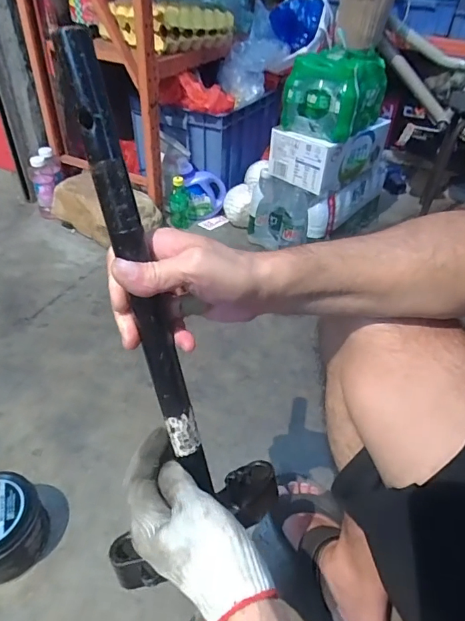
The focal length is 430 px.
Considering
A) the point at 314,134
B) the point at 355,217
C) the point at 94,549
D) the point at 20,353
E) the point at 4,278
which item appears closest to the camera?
the point at 94,549

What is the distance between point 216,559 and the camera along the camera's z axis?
0.30 m

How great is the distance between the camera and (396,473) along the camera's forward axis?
1.278 feet

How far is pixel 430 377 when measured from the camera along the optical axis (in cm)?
36.8

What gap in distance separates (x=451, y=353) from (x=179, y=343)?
23.3 centimetres

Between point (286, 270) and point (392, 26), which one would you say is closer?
point (286, 270)

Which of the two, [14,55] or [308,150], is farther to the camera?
[14,55]

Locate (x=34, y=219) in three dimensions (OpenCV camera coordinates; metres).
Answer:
(-0.677, -0.311, 1.491)

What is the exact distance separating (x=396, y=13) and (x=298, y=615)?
2.09 m

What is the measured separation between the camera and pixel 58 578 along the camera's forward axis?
0.63 meters

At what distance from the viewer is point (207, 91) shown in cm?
134.5

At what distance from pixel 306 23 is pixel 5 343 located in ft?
5.10

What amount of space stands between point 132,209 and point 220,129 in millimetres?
1221

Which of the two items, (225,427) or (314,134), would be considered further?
(314,134)

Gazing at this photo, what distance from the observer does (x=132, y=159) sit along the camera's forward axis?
187.6cm

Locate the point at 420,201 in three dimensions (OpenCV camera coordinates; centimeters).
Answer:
(76.8, -44.3, 175.4)

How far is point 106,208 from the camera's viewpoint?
0.29m

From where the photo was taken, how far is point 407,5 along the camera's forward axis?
176.6 cm

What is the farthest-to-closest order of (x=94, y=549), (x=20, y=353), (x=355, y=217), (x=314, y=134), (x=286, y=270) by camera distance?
(x=355, y=217)
(x=314, y=134)
(x=20, y=353)
(x=94, y=549)
(x=286, y=270)

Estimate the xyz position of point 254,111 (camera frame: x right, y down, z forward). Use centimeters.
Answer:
(8.0, -72.9, 158.1)

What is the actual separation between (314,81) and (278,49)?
0.58 m

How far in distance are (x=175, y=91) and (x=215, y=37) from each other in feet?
0.77

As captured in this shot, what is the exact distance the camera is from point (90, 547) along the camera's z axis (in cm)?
65.4
